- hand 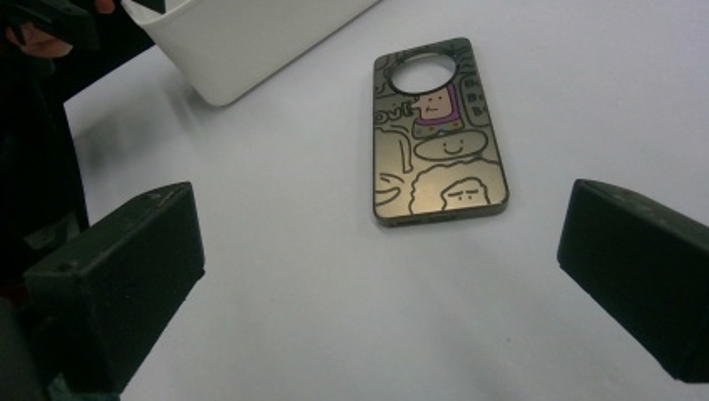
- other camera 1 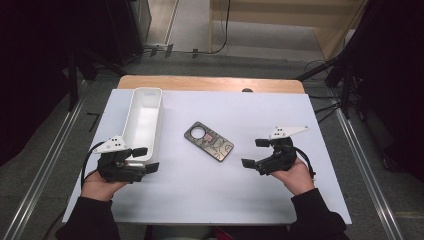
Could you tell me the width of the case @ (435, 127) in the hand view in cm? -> Approx. 7.7 centimetres.
